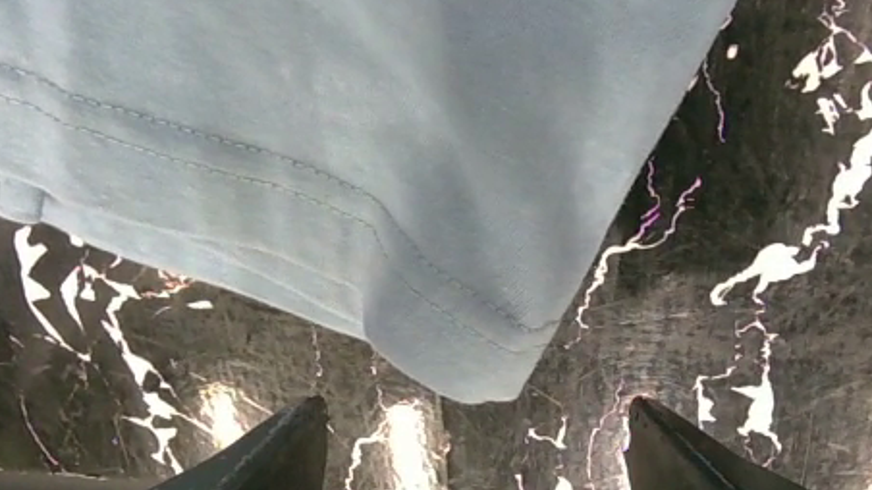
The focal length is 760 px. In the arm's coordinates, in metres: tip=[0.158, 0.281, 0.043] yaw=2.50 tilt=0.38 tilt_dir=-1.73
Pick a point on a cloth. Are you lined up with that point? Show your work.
Cloth: at (355, 89)
Spot straight below the gripper: (491, 362)
Offset right in the image: about -0.026 m
Offset up in the image: about 0.057 m
Image right, in the arm's axes = (cos(yaw), sin(yaw)) = (cos(2.50), sin(2.50)) = (-0.801, 0.598)
Image up, in the arm's axes = (-sin(yaw), cos(yaw)) = (-0.598, -0.801)
Move = offset right * image right + offset up * image up = -0.026 * (-0.801, 0.598) + 0.057 * (-0.598, -0.801) = (-0.013, -0.061) m
New position = tip + move = (0.158, 0.281) + (-0.013, -0.061) = (0.145, 0.220) m
Length of the move = sqrt((-0.013)^2 + (-0.061)^2) = 0.062 m
Lined up (within 0.02 m)? 0.062 >= 0.02, so no
